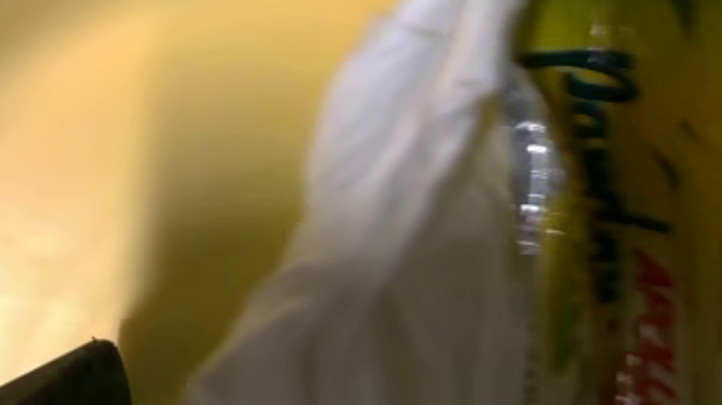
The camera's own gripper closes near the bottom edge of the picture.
Along the tool's pointing axis, how far past the tip is the yellow plate at column 63, row 87, in mm?
=> 14
Camera view: the yellow plate at column 63, row 87 left or right of the gripper?
=> left
vertical offset, wrist-cam image, gripper line to the yellow plate at column 63, row 87
(in mm) Count up as positive.
=> 43
